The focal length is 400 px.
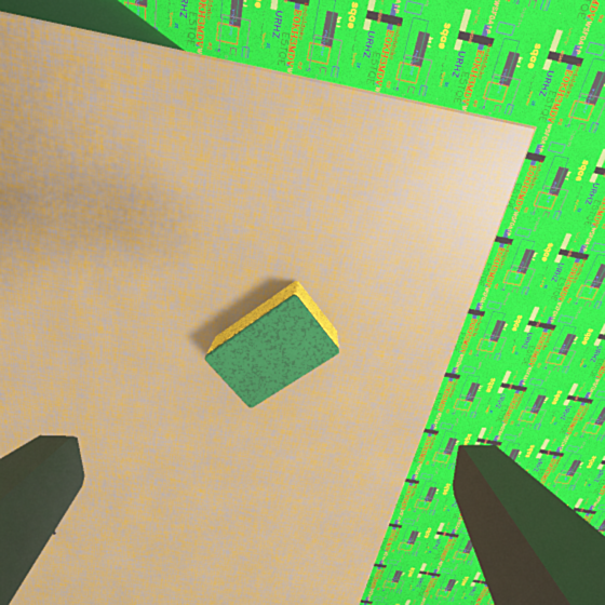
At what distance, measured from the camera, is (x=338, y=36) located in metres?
0.977

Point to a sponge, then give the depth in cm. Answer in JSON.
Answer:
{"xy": [273, 346], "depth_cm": 30.6}

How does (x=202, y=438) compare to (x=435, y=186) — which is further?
(x=202, y=438)

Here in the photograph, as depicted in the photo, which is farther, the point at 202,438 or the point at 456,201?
the point at 202,438

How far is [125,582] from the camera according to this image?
1.523 feet

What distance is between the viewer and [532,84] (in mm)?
1003

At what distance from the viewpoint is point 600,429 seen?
1366mm

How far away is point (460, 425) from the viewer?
1375 millimetres

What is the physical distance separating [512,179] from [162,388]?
0.336m

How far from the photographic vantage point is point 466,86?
1.009 meters

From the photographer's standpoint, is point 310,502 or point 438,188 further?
point 310,502

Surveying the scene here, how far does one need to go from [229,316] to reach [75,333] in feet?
0.451

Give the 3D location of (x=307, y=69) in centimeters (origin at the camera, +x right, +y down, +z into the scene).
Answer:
(1.2, -58.2, 100.5)

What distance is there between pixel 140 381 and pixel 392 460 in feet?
0.818

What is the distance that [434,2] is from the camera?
3.110 ft

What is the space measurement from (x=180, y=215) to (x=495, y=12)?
1.048 meters

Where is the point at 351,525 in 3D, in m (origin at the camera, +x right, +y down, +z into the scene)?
(0.052, 0.234, 0.422)

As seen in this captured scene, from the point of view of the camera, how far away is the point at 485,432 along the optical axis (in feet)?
4.540
